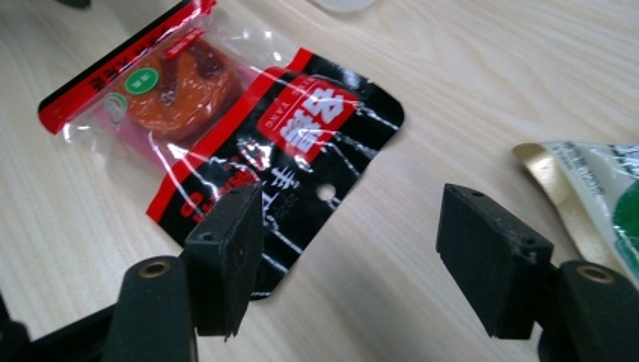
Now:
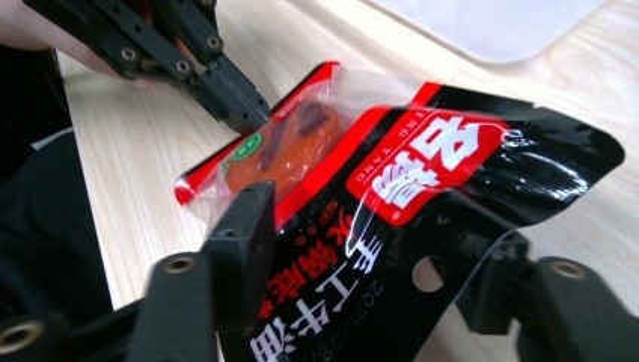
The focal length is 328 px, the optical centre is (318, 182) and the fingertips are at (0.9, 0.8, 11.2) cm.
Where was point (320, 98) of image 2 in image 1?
[207, 40]
